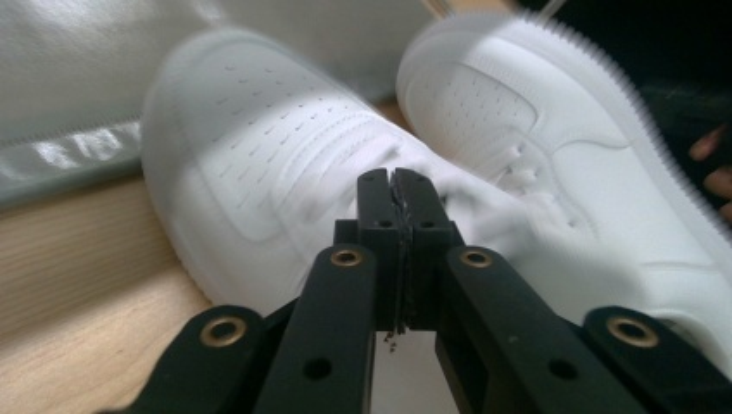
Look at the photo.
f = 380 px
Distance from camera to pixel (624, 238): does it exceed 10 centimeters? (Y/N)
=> Y
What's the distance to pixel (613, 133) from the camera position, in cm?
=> That's 20.0 centimeters.
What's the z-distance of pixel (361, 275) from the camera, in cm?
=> Around 7.2 centimeters.
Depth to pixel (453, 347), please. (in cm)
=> It's roughly 7.7 centimeters from the lens.
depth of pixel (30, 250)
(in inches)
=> Roughly 5.7 inches from the viewpoint.
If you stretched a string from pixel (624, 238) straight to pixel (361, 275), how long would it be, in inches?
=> 6.8 inches or so.
